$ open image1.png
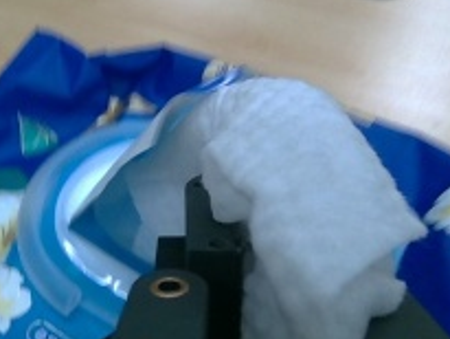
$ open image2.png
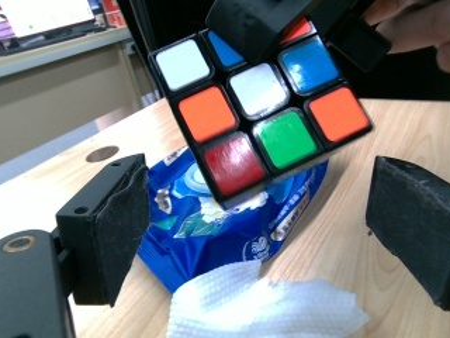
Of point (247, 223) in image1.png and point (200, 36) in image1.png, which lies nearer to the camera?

point (247, 223) in image1.png

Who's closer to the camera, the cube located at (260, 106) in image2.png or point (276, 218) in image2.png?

cube located at (260, 106) in image2.png

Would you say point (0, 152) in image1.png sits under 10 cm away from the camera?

no

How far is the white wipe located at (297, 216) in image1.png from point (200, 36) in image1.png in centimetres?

21.6

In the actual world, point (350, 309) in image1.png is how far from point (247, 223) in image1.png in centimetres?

2.5

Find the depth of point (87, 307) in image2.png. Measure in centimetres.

21.7

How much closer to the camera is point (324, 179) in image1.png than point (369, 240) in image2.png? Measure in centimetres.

15.0

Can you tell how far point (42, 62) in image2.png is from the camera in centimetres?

142.3

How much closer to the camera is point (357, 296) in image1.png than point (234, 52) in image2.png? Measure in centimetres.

3.8

